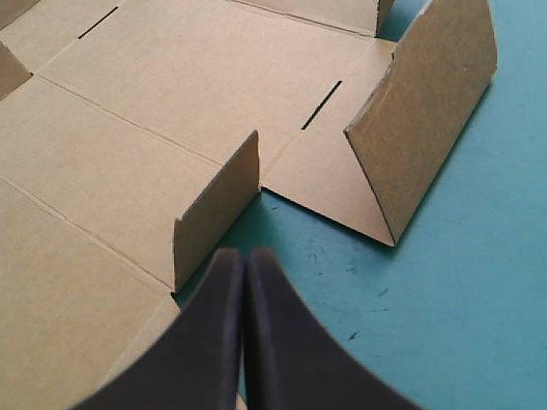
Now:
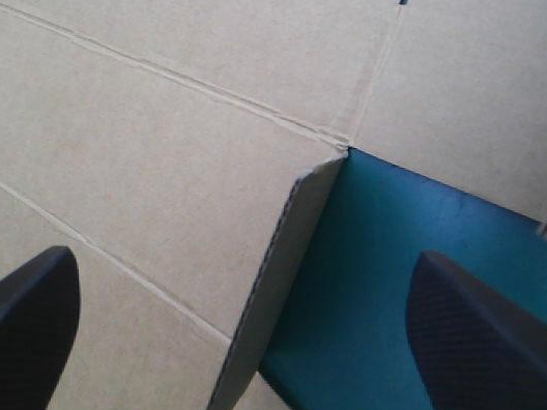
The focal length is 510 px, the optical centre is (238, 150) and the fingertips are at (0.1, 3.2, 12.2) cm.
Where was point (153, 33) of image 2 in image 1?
[157, 117]
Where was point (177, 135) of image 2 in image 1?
[157, 168]
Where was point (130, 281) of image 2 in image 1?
[92, 245]
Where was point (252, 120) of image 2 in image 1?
[208, 167]
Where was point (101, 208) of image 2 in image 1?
[84, 201]
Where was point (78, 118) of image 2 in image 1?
[86, 150]
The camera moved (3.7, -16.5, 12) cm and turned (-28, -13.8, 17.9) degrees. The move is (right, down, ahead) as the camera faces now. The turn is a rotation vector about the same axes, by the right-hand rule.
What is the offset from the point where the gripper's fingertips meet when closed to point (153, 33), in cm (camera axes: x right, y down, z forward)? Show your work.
Same point in image 1: (157, 117)
Lens distortion: small
With the camera's turn undone = (157, 117) rotated by (28, 13.8, -17.9) degrees = (228, -147)
Shift in y = -147 - 33 = -180 px
Pixels from centre = -147 - 150 = -297 px
Depth = (focal length * move down - pixels from centre * move ahead) / shift = (510 * (-16.5) - (-297) * 12) / (-180) = (-8415 - (-3564)) / (-180) = -4851 / (-180) = 26.9 cm
Right of the camera = (x - centre x) * depth / focal length = (153 - 238) * 26.9 / 510 = -4.5 cm
Down from the camera = (y - centre y) * depth / focal length = (33 - 150) * 26.9 / 510 = -6.2 cm
From the fingertips = (right, down, depth) - fingertips = (-4.5, -6.2, 26.9) - (0.1, 3.2, 12.2) = (-4.6, -9.4, 14.7) cm
Between the fingers? no
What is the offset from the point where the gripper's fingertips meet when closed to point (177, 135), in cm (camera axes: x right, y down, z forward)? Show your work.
Same point in image 1: (157, 168)
Lens distortion: small
With the camera's turn undone = (157, 168) rotated by (28, 13.8, -17.9) degrees = (247, -87)
Shift in y = -87 - 135 = -222 px
Pixels from centre = -87 - 150 = -237 px
Depth = (focal length * move down - pixels from centre * move ahead) / shift = (510 * (-16.5) - (-237) * 12) / (-222) = (-8415 - (-2844)) / (-222) = -5571 / (-222) = 25.1 cm
Right of the camera = (x - centre x) * depth / focal length = (177 - 238) * 25.1 / 510 = -3.0 cm
Down from the camera = (y - centre y) * depth / focal length = (135 - 150) * 25.1 / 510 = -0.7 cm
From the fingertips = (right, down, depth) - fingertips = (-3.0, -0.7, 25.1) - (0.1, 3.2, 12.2) = (-3.1, -3.9, 12.9) cm
Between the fingers? no
